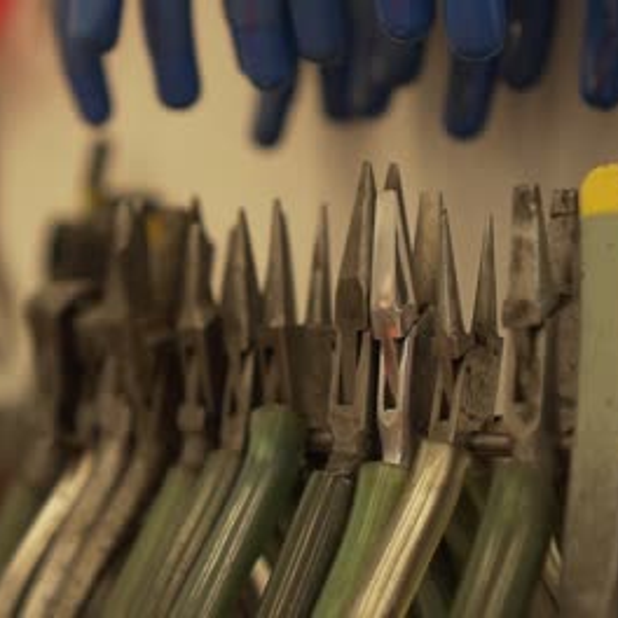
Lengthwise, the plier jaw @ (354, 338) comes in at around 5.8 cm.
The depth at the plier jaw @ (354, 338) is 37.5 cm.
